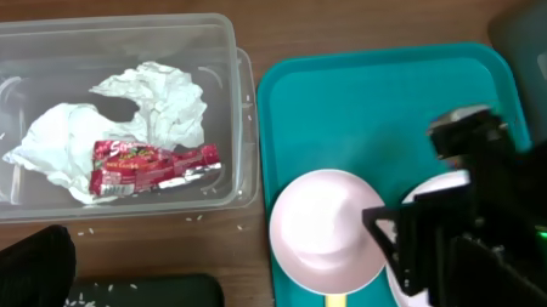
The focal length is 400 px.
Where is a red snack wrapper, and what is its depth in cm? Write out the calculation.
Position in the image: (152, 166)
Endpoints: (92, 169), (218, 169)
Apparent span = 218 - 92 = 126 px
Physical span ≈ 13.1 cm
Depth = focal length * physical span / apparent span = 400 * 13.1 / 126 = 41.6 cm
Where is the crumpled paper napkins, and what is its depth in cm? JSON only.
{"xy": [159, 96], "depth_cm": 45.6}
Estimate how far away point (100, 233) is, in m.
0.435
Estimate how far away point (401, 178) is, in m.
0.447
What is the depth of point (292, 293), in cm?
41.6
